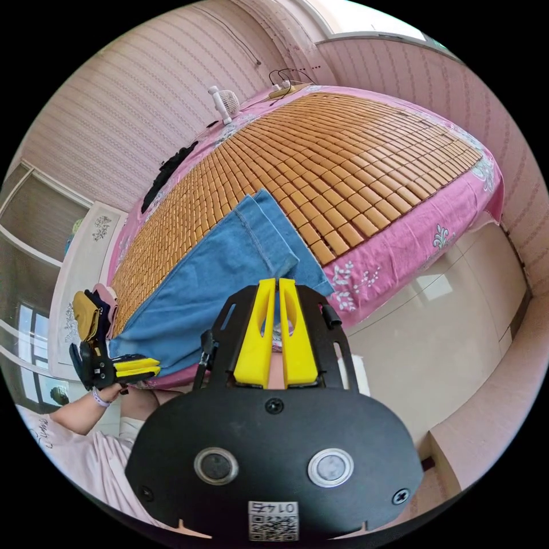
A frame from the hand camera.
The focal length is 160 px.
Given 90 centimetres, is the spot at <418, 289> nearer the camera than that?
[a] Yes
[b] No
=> a
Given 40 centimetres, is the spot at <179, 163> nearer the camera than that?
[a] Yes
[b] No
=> b
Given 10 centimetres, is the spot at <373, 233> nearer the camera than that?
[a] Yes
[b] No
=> b
